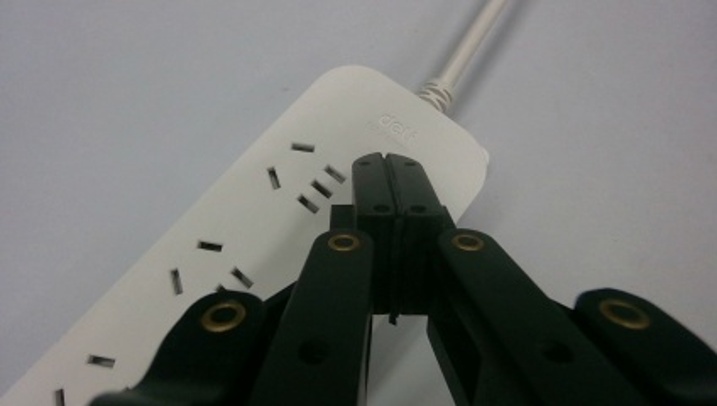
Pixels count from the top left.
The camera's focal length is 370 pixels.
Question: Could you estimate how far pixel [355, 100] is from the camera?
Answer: about 12.6 centimeters

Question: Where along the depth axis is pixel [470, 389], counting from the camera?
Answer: about 6.4 centimeters

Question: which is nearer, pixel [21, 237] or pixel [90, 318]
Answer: pixel [90, 318]

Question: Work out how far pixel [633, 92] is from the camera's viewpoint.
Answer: about 16.1 centimeters

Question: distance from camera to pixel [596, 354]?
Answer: about 5.0 centimeters

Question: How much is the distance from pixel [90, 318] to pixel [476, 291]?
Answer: about 10.7 centimeters

